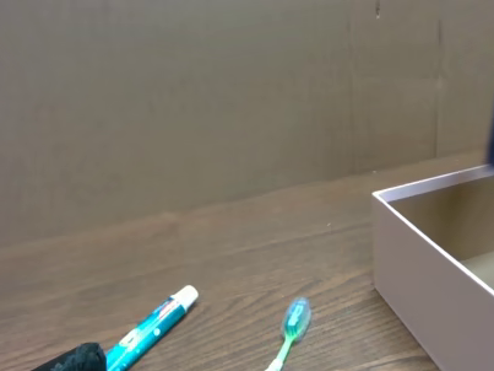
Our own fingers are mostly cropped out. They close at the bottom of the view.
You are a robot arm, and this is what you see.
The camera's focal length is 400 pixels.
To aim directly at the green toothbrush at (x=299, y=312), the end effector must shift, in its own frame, down.
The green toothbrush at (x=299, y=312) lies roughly 0.25 m from the fingertips.
